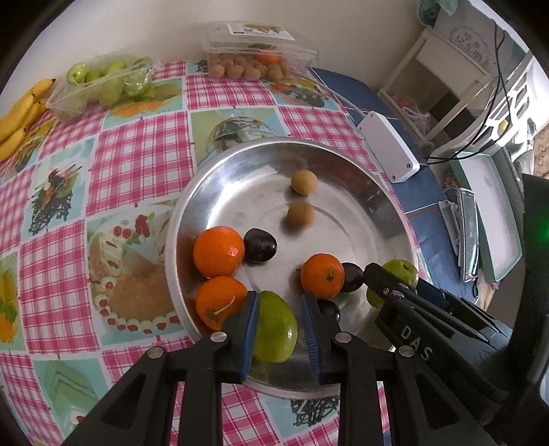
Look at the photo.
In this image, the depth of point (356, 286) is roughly 6.8 inches.
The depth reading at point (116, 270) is 5.4 inches.
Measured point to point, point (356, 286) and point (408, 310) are 3.9 inches apart.
